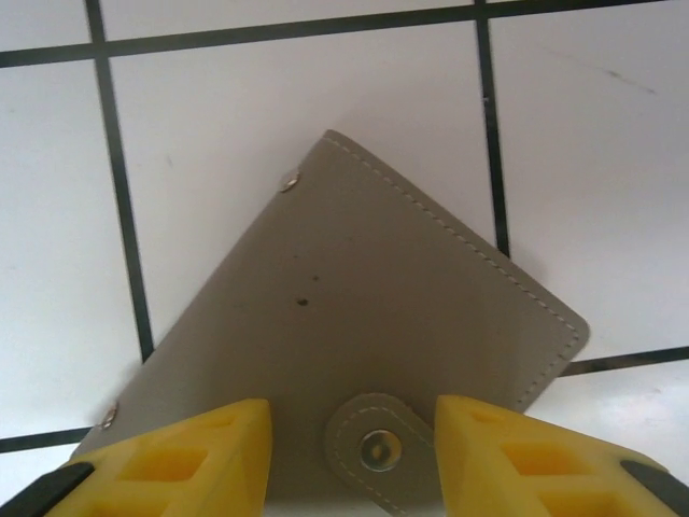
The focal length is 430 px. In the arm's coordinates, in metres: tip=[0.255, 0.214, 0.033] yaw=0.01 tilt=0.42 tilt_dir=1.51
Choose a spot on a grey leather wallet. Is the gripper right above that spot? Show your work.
Grey leather wallet: pixel (355, 291)
Spot straight below the gripper: (352, 413)
Offset right in the image: about 0.001 m
Offset up in the image: about 0.028 m
Image right, in the arm's axes = (cos(yaw), sin(yaw)) = (cos(0.01), sin(0.01)) = (1.000, 0.010)
Image up, in the arm's axes = (-sin(yaw), cos(yaw)) = (-0.010, 1.000)
Move = offset right * image right + offset up * image up = 0.001 * (1.000, 0.010) + 0.028 * (-0.010, 1.000) = (0.001, 0.028) m
Goal = tip + move = (0.255, 0.214) + (0.001, 0.028) = (0.256, 0.242) m
Length of the move = sqrt(0.001^2 + 0.028^2) = 0.028 m
Lined up (within 0.02 m)? 0.028 >= 0.02, so no
